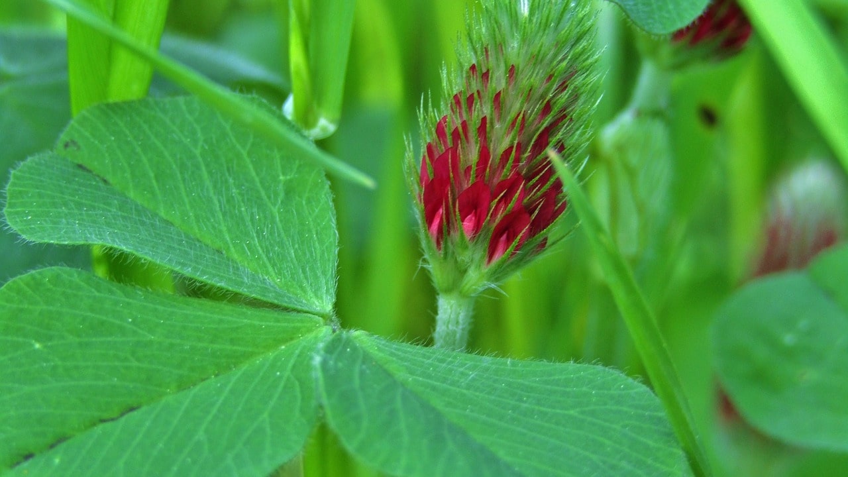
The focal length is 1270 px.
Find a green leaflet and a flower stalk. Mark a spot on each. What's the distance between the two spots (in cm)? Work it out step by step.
Green leaflet: at (187, 199), depth ~ 9.1 cm
Flower stalk: at (453, 320), depth ~ 8.8 cm
Offset across the image ~ 2.1 cm
Depth offset = 9.1 - 8.8 = 0.3 cm
Distance = sqrt(offset across the image**2 + depth offset**2) = sqrt(2.1**2 + 0.3**2) = 2.1 cm
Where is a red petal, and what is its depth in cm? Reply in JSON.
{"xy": [436, 206], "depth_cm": 8.4}
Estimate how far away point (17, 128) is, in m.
0.107
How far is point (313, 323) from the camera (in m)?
0.085
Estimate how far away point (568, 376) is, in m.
0.082
